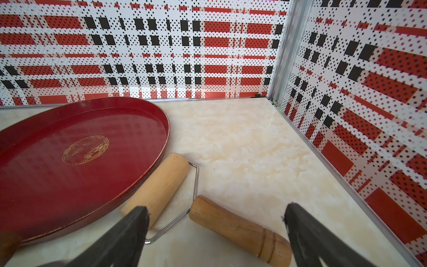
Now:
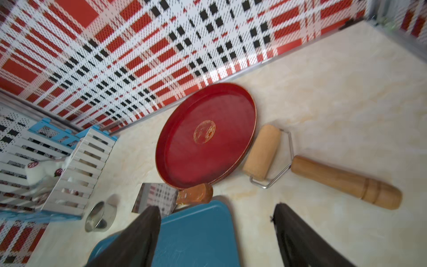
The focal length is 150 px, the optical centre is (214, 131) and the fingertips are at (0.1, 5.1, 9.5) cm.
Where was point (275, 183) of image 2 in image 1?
[163, 235]
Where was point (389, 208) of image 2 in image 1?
out of view
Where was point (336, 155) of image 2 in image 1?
[238, 201]
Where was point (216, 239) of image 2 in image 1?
out of view
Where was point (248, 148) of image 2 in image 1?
[141, 180]
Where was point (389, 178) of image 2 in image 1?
[281, 230]
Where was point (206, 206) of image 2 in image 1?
out of view
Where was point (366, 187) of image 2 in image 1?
[263, 240]
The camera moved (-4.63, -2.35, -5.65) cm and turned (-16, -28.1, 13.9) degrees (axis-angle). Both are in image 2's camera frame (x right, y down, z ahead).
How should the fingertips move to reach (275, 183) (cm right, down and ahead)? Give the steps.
Same point in image 1: (163, 235)
Lens distortion: small, but non-square pixels can throw off triangulation
Depth: about 26.1 cm
Right of the camera: about 10.7 cm
Down from the camera: about 8.5 cm
Offset = (right, down, depth) - fingertips = (10.7, 8.5, 26.1) - (0.1, 5.1, 9.5) = (10.6, 3.4, 16.6) cm
If I closed now, would that point be between the fingertips? no
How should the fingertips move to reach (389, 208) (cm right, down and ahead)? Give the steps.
Same point in image 1: out of view, so can't triangulate
Depth: about 17.2 cm
Right of the camera: about 20.3 cm
Down from the camera: about 8.3 cm
Offset = (right, down, depth) - fingertips = (20.3, 8.3, 17.2) - (0.1, 5.1, 9.5) = (20.2, 3.2, 7.7) cm
If I closed now, would that point be between the fingertips? no
